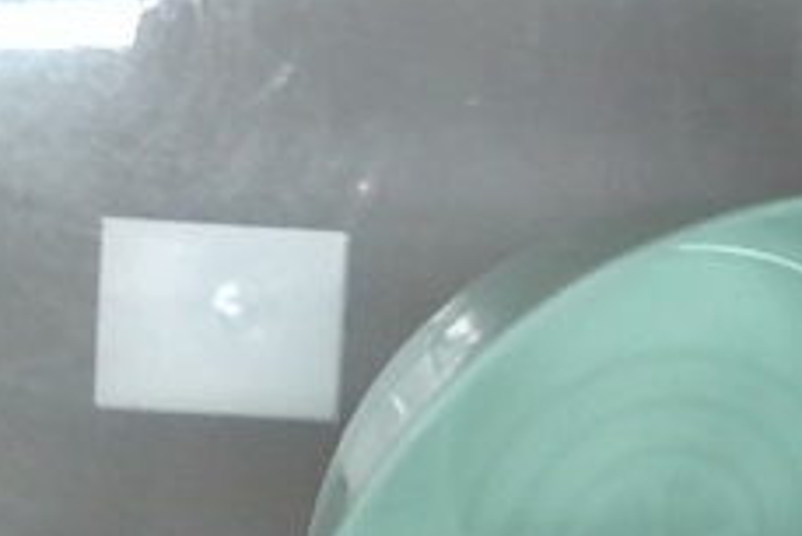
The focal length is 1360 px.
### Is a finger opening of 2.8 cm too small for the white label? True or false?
True.

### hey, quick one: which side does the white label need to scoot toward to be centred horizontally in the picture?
Right.

